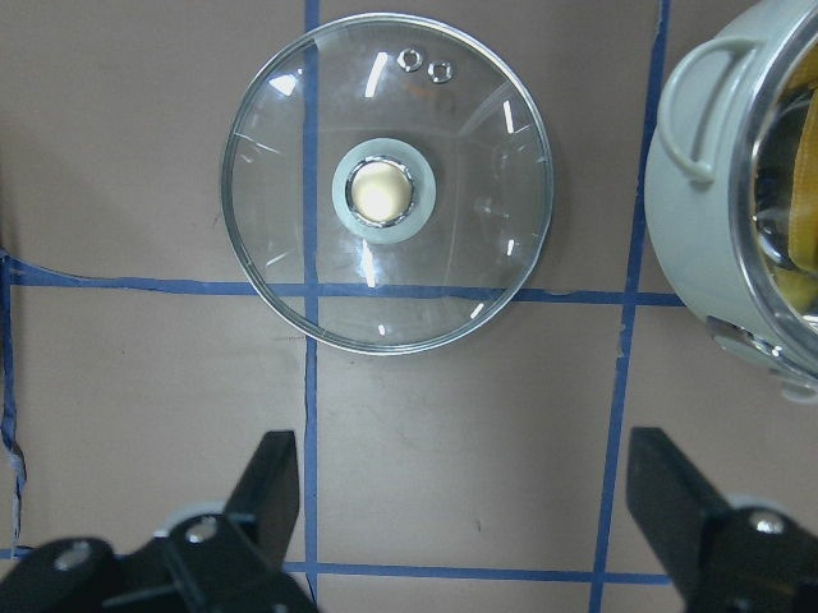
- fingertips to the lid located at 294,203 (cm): 31.6
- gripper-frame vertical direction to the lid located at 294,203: up
